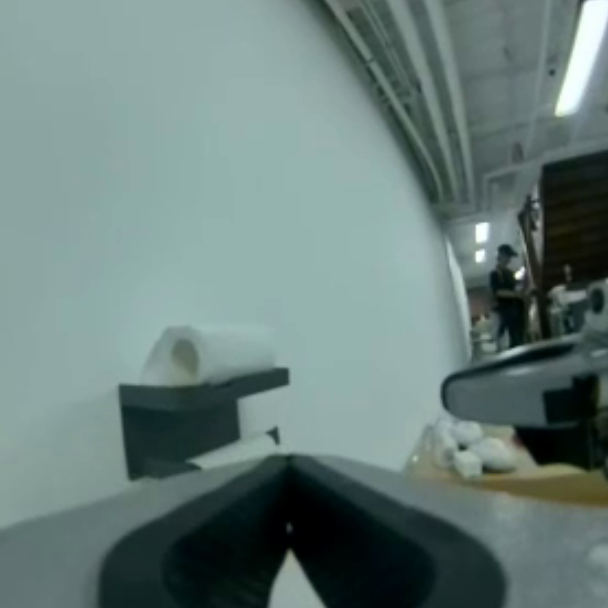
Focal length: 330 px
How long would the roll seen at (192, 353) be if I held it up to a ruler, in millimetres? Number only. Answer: 125
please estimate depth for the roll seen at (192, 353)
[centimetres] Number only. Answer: 28.7
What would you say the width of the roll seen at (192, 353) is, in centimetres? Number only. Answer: 4.7
